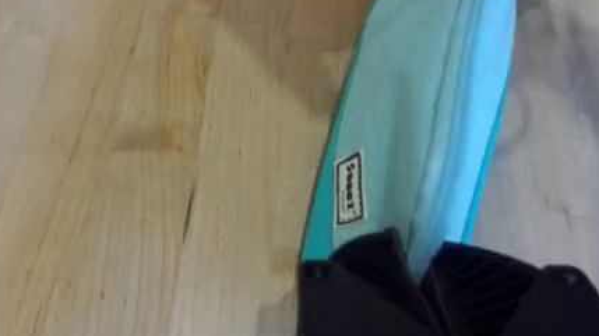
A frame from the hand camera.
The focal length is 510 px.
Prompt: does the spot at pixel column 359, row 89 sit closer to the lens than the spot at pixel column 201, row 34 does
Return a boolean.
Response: true

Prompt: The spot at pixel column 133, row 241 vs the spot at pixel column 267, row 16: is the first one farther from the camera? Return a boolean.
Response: false

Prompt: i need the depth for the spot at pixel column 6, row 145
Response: about 26.7 centimeters

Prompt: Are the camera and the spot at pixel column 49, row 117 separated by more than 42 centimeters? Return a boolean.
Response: false

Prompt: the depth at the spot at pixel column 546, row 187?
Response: about 29.6 centimeters

